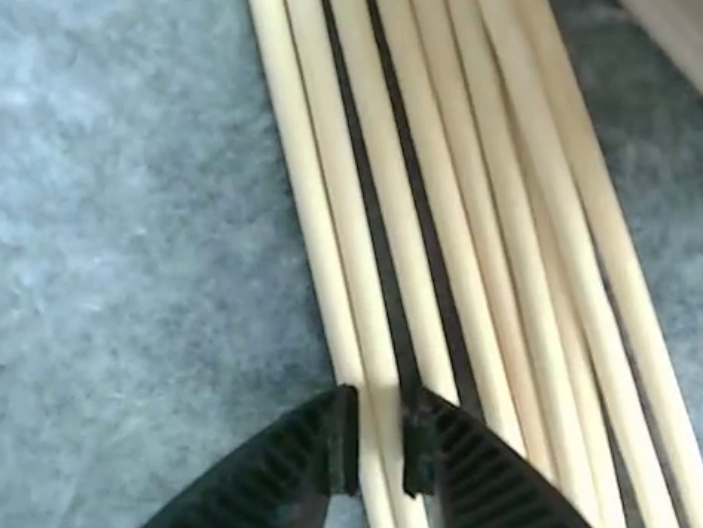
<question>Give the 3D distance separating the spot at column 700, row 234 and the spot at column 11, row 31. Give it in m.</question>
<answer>0.128</answer>
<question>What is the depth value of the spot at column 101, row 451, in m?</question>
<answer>0.127</answer>
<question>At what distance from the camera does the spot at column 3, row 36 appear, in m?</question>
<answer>0.121</answer>
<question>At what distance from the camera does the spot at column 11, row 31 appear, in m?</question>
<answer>0.120</answer>
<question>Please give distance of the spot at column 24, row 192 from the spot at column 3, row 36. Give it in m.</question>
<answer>0.026</answer>
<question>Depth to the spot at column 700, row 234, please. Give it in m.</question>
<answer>0.122</answer>
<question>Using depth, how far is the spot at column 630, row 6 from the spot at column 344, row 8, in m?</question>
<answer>0.050</answer>
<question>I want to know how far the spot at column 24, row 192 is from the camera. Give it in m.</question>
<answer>0.123</answer>
